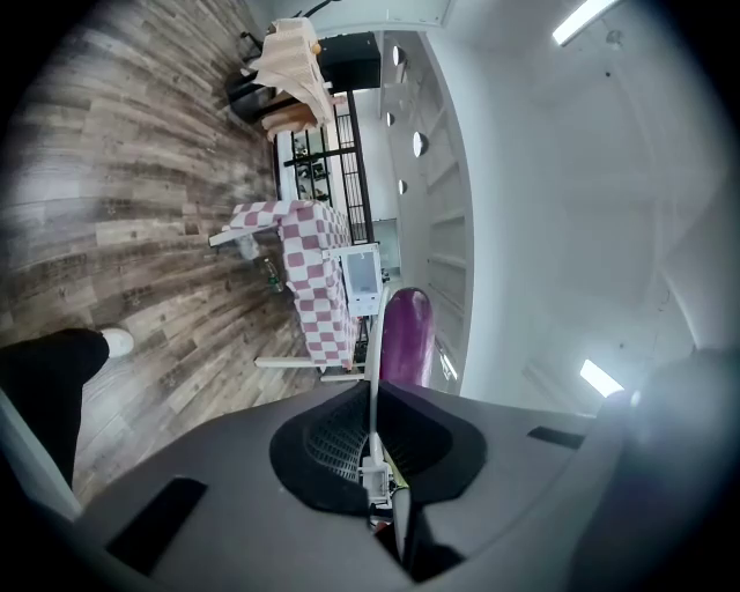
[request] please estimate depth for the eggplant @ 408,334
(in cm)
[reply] 13
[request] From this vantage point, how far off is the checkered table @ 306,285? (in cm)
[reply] 87
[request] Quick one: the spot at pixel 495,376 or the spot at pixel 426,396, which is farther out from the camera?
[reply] spot at pixel 495,376
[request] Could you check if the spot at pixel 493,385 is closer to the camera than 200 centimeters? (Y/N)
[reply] N.
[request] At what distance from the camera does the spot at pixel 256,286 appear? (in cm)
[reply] 129
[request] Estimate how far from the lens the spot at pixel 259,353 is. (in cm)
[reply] 122
